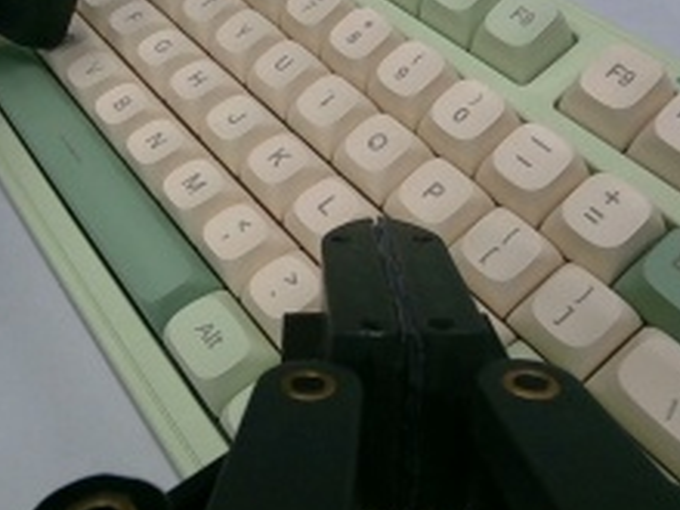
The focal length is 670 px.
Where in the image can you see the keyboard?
313,63

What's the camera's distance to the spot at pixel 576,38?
163 millimetres

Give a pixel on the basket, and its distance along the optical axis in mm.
no basket in view

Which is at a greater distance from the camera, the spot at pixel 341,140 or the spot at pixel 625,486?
the spot at pixel 341,140

